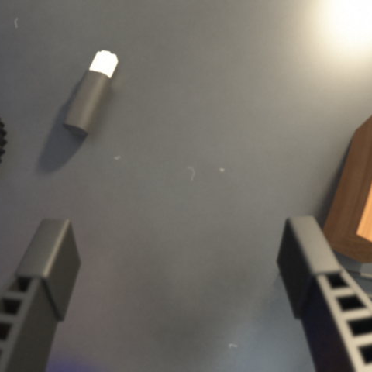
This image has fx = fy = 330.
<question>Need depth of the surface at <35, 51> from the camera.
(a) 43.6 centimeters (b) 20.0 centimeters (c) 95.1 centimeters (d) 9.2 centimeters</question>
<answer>b</answer>
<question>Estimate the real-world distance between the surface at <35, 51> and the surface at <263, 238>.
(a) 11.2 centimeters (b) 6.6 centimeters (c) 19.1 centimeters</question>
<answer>c</answer>
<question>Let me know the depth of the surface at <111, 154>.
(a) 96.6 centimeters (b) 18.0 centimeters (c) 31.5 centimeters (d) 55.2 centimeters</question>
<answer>b</answer>
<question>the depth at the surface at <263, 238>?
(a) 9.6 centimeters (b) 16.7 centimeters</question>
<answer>b</answer>
